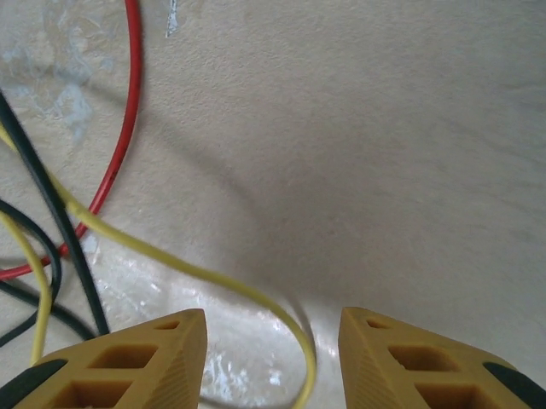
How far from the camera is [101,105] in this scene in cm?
10.7

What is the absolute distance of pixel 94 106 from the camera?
10.7 cm

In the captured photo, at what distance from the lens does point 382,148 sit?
0.313 ft

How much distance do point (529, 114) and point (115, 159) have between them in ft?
0.394

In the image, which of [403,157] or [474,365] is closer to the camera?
[474,365]

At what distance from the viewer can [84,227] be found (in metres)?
0.115

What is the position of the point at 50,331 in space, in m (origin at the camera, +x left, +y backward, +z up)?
(0.084, -0.127, -0.049)

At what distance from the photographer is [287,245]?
105mm

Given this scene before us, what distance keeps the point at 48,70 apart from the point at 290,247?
97mm

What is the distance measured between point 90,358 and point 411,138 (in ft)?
0.307

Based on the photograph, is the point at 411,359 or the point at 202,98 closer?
the point at 411,359

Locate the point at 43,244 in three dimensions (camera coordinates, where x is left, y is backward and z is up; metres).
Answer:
(0.080, -0.117, -0.015)

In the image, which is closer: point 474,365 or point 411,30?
point 474,365

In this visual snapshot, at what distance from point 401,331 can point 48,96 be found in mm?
126

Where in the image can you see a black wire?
(51, 205)

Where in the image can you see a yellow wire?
(214, 279)

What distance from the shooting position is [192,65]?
0.327 ft

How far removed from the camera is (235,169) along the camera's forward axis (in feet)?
0.340

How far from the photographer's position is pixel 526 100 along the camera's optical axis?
8.7 cm

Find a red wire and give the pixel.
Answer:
[129, 128]
